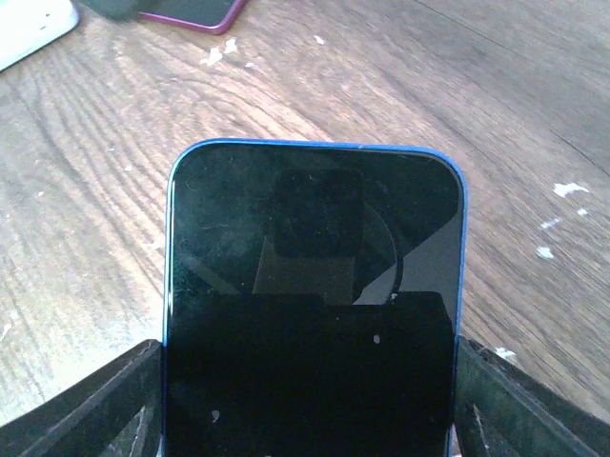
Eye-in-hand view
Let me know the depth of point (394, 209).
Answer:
Around 8.8 centimeters.
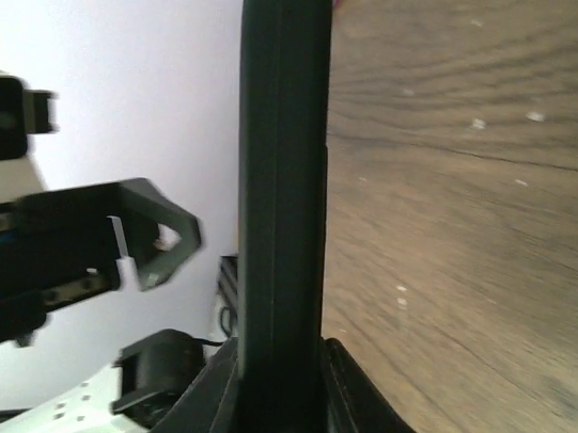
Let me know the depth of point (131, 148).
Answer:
Around 63.6 centimeters.
